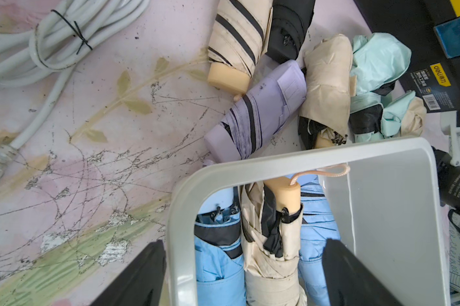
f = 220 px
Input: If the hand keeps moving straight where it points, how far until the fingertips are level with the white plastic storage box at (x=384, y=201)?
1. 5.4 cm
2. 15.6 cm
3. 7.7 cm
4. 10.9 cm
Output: 2
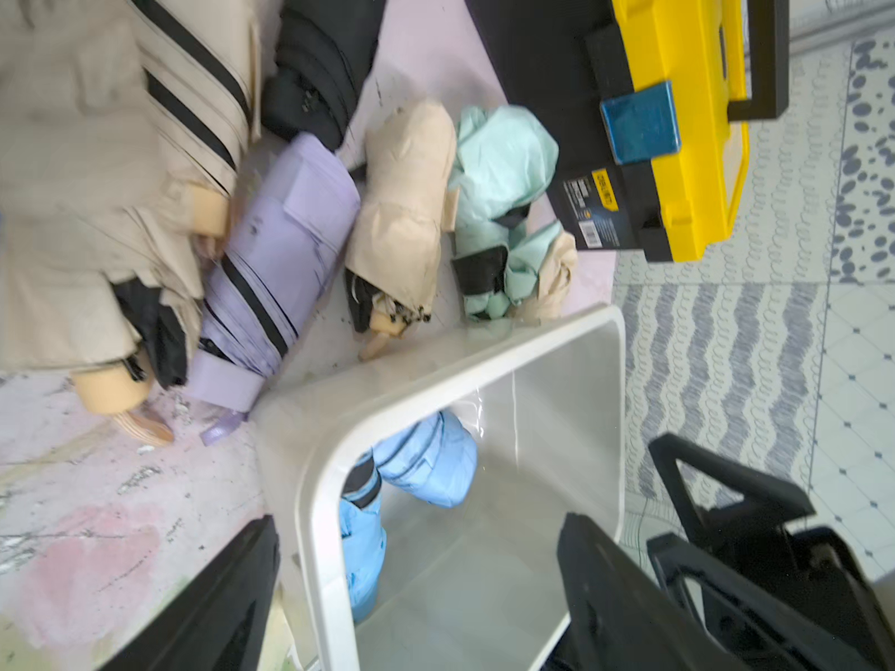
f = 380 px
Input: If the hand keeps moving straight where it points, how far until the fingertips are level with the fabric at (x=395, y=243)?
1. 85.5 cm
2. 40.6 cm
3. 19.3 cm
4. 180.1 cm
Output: 3
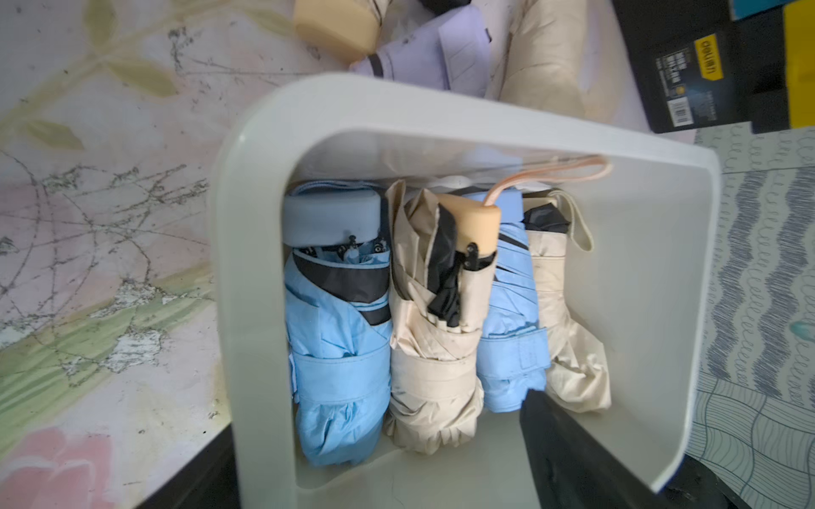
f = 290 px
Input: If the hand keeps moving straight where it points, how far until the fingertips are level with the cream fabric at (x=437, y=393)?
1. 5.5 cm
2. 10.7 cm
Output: 1
